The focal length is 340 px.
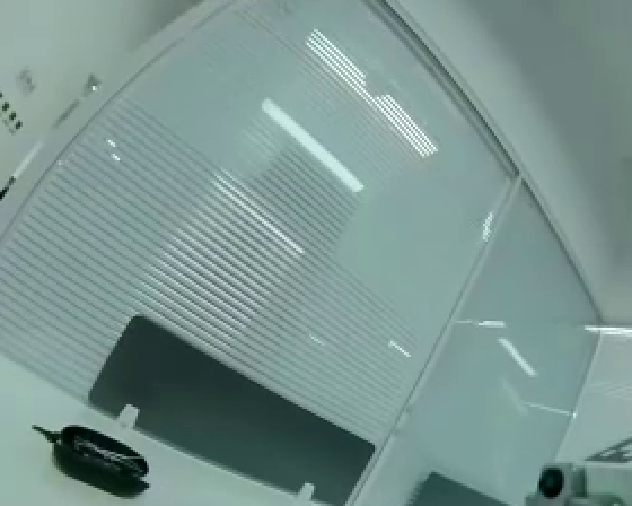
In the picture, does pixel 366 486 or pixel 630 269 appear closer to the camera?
pixel 366 486

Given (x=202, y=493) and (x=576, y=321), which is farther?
(x=576, y=321)

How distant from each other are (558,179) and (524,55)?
2.346ft

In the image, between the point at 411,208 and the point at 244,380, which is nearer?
the point at 244,380

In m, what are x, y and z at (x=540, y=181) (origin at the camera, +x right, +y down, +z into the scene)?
(1.090, -0.416, 1.527)

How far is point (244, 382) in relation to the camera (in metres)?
0.81

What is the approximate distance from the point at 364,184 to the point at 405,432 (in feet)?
2.75

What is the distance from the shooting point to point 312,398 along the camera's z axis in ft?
2.98

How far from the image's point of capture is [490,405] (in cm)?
121.8

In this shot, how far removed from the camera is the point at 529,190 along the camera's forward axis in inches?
59.57

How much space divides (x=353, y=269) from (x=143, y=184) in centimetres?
60.8

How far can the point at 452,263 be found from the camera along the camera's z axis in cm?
122.6

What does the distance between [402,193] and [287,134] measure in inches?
16.70

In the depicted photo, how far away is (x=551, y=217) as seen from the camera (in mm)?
1548

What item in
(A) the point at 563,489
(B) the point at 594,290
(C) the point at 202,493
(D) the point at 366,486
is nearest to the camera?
(A) the point at 563,489

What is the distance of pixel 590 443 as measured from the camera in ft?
4.41

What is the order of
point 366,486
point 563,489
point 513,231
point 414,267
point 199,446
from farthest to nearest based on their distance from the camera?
point 513,231
point 414,267
point 366,486
point 199,446
point 563,489

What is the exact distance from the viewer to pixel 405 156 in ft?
3.93

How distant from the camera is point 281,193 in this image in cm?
97.8

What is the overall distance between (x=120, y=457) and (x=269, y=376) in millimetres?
441

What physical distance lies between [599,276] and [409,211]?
1.61 metres

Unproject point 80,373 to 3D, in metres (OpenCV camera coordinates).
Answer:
(-0.546, 0.237, 0.687)

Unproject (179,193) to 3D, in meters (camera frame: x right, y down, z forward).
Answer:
(-0.333, -0.154, 0.860)
